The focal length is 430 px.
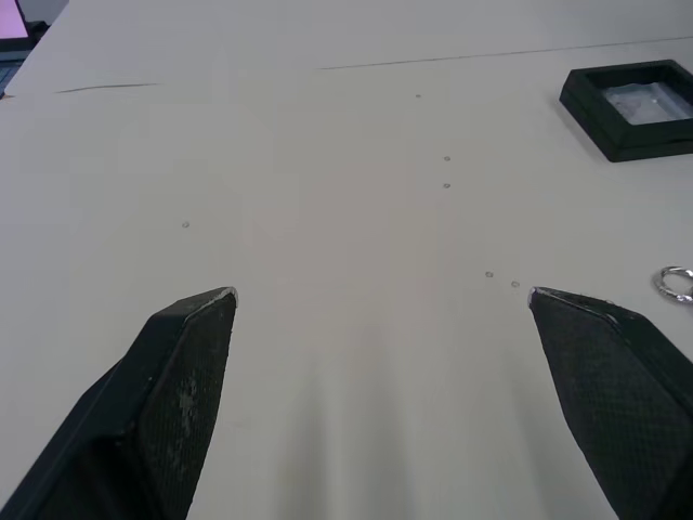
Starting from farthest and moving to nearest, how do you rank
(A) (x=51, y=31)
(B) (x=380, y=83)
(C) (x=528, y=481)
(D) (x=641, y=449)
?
1. (A) (x=51, y=31)
2. (B) (x=380, y=83)
3. (C) (x=528, y=481)
4. (D) (x=641, y=449)

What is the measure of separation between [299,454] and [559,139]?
0.226 metres

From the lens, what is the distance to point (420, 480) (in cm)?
14.0

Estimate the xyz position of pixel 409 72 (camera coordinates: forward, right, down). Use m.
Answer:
(0.312, 0.046, -0.138)

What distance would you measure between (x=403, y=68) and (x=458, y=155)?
109mm

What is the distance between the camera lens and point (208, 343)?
0.082 metres

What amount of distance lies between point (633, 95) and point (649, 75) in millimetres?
19

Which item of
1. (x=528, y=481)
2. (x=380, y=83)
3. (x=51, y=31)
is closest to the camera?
(x=528, y=481)

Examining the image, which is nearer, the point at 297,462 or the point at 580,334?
the point at 580,334

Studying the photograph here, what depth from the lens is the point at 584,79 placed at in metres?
0.260

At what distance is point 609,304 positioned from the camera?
7.9 cm

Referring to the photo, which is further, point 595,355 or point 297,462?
point 297,462

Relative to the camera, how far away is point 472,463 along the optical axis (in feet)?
0.463

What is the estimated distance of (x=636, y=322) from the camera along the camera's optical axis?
0.236ft

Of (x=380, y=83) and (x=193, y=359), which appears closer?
(x=193, y=359)

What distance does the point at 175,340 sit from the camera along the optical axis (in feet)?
0.226

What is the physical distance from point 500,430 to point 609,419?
81 mm

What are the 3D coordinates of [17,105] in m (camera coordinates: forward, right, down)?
(0.319, -0.249, -0.116)

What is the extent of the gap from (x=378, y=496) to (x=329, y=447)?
0.022m

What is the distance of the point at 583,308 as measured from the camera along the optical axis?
0.264ft

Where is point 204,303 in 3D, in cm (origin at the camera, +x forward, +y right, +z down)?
(8.5, -2.8, 0.9)

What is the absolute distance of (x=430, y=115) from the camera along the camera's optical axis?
275mm

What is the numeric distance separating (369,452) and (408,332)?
5.0 cm
